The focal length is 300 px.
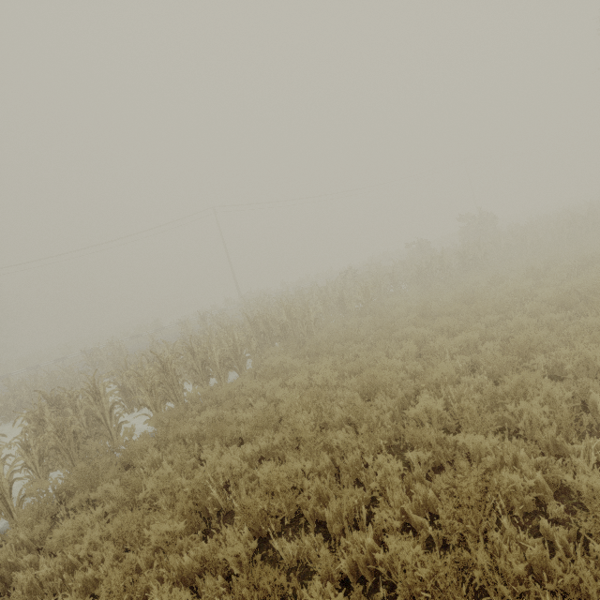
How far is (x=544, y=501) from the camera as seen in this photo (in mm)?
3293

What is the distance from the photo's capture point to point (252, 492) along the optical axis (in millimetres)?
4191

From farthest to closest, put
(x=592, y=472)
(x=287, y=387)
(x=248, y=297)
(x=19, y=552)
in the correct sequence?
(x=248, y=297), (x=287, y=387), (x=19, y=552), (x=592, y=472)

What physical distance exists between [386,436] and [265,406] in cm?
310

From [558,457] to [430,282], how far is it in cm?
1250

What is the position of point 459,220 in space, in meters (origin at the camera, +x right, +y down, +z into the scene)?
(13.22, -6.55, 24.81)

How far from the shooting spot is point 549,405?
4.42m

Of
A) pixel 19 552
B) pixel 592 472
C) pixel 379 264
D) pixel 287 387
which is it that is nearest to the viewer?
pixel 592 472

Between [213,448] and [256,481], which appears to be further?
[213,448]

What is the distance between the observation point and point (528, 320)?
6.96 metres

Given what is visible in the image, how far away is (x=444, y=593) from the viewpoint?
2.47 metres

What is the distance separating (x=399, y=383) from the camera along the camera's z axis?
20.6 ft

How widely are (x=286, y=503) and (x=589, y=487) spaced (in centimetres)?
332

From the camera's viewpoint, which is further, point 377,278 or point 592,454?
point 377,278

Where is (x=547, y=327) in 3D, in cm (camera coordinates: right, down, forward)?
(528, 59, 641)

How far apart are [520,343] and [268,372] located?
599cm

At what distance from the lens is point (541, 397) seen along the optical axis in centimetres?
436

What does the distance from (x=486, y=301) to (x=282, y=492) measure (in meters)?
9.07

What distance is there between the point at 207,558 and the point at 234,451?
6.82 ft

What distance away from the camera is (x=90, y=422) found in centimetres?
768

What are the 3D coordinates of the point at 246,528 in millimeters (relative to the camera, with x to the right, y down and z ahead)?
(-638, 2700, 3549)

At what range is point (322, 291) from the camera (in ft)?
55.0

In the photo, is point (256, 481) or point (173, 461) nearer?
point (256, 481)
